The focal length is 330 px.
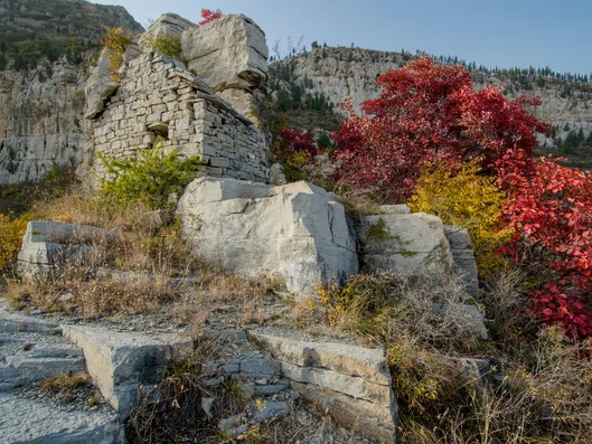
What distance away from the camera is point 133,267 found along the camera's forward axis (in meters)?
4.43

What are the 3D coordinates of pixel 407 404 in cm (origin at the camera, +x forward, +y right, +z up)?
(287, 98, -159)

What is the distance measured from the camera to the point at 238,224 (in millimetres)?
4806

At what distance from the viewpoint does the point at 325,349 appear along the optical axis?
2.91 metres

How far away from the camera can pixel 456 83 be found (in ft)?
28.8

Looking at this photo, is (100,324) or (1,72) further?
(1,72)

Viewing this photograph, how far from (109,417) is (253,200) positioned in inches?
125

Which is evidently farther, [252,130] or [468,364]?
[252,130]

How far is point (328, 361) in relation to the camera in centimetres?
286

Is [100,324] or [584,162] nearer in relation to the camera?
[100,324]

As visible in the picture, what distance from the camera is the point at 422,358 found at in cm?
297

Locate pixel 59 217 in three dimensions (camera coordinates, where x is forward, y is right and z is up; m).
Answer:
(5.66, -4.05, 0.08)

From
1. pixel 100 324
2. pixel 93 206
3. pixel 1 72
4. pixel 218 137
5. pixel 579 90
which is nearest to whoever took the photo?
pixel 100 324

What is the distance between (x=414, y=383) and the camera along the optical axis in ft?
9.37

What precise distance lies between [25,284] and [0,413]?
8.25ft

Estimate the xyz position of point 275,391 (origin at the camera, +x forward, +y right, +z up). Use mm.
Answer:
(2793, -171, -1444)

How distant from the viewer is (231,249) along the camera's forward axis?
189 inches

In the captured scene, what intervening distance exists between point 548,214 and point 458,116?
4596mm

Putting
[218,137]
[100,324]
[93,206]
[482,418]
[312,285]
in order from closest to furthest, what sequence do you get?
[482,418], [100,324], [312,285], [93,206], [218,137]

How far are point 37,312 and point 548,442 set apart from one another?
4.85m

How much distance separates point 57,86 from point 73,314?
3759cm

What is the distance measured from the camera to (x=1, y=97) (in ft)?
104

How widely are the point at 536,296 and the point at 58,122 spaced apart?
3876cm
